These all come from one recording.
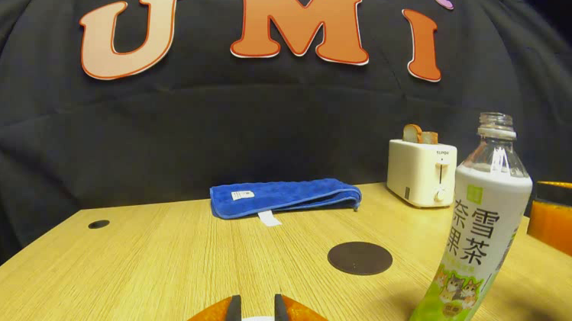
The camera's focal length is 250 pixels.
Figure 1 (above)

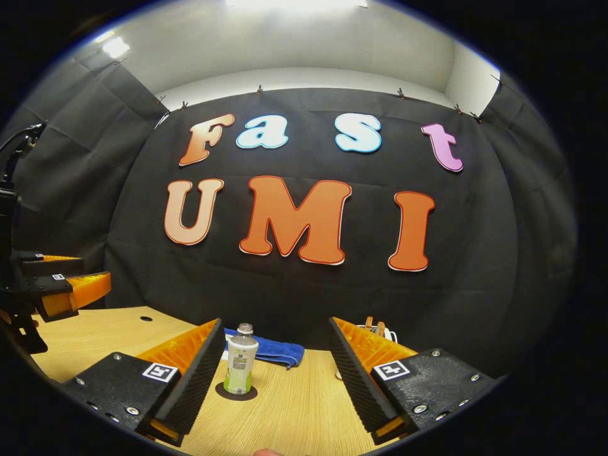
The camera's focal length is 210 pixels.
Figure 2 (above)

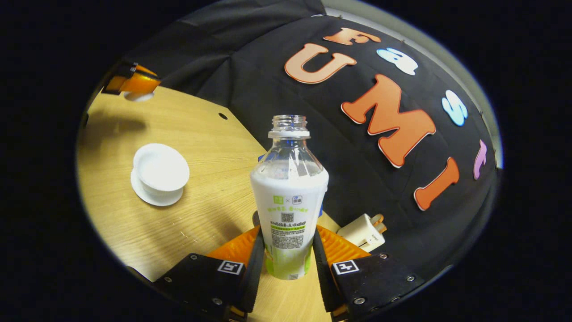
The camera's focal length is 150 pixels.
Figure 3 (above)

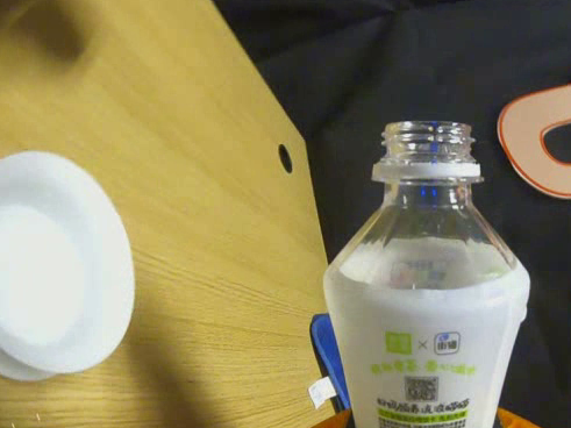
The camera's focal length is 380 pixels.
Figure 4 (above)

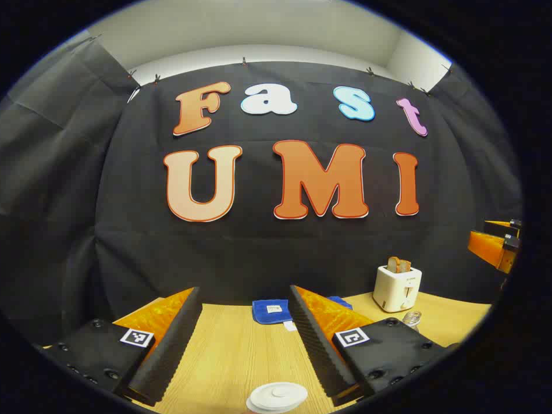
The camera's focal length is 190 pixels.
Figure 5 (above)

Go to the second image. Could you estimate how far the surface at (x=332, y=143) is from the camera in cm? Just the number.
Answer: 70.3
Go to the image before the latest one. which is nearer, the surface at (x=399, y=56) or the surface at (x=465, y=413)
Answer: surface at (x=465, y=413)
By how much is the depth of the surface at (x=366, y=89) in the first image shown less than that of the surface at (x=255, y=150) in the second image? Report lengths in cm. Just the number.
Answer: 10.3
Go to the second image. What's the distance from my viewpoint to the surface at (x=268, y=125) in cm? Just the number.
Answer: 76.5
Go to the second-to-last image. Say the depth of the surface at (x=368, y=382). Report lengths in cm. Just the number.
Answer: 8.8
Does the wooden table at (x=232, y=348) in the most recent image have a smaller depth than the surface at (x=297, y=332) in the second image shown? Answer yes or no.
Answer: Yes.
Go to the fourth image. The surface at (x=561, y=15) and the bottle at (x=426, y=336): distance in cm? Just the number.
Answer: 87.4
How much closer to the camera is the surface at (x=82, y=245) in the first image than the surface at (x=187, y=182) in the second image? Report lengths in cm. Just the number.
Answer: 35.3
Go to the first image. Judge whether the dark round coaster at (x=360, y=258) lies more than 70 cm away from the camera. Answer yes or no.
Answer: No.
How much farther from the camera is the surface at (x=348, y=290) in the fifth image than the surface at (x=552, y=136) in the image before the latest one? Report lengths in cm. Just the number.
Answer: 18.8
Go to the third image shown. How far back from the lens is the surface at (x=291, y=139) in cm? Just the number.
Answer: 9.2
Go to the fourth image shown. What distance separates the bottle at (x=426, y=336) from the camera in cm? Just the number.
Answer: 7.4
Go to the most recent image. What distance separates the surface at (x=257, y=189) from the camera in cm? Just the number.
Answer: 65.2
